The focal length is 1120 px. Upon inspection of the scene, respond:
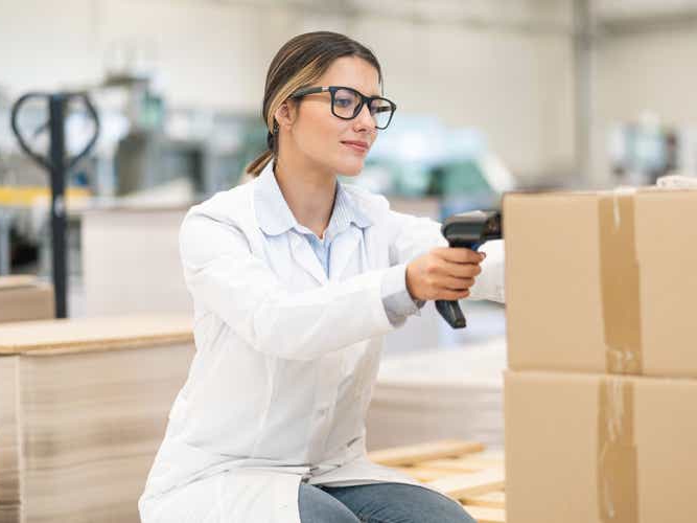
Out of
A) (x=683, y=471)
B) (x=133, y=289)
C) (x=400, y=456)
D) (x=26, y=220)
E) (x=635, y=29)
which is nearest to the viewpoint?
(x=683, y=471)

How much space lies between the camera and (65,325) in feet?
9.19

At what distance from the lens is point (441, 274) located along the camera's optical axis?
152 cm

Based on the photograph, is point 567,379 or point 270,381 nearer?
point 567,379

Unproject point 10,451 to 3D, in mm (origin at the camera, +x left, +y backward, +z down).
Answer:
(695, -2317, 391)

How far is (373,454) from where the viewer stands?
274cm

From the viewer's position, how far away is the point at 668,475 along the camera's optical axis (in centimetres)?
131

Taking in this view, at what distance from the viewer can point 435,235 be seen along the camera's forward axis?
6.69ft

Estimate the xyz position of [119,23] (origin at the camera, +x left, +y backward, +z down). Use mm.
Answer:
(2260, -11097, -2348)

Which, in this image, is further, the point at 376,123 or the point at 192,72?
the point at 192,72

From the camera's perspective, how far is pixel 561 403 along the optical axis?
54.2 inches

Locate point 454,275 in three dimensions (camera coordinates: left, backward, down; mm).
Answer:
(-144, -1525, 19)

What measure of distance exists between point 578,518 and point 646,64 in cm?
1564

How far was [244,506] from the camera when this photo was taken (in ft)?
5.88

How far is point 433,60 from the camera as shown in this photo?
14.7 metres

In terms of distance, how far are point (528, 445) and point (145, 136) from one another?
8256 millimetres

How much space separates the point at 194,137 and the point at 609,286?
949cm

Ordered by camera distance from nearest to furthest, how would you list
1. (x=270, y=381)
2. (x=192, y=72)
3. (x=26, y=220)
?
(x=270, y=381)
(x=26, y=220)
(x=192, y=72)

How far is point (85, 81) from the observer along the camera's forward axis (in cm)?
1078

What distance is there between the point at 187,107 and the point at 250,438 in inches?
384

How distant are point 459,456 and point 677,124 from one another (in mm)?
13896

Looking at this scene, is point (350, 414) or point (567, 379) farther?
point (350, 414)

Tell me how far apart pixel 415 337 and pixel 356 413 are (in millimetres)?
3619
